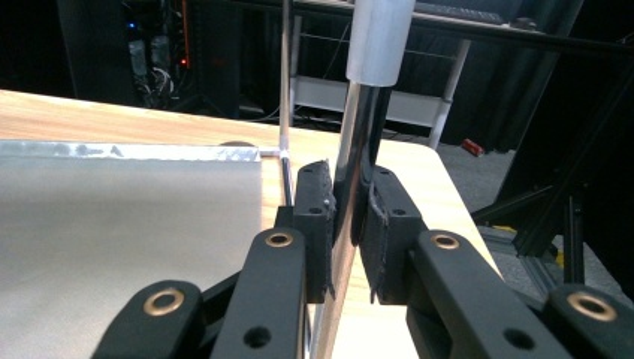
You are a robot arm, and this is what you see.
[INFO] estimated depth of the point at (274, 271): 6.2 centimeters
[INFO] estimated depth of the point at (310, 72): 167.5 centimeters
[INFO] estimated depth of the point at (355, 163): 8.6 centimeters
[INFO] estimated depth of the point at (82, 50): 120.3 centimeters
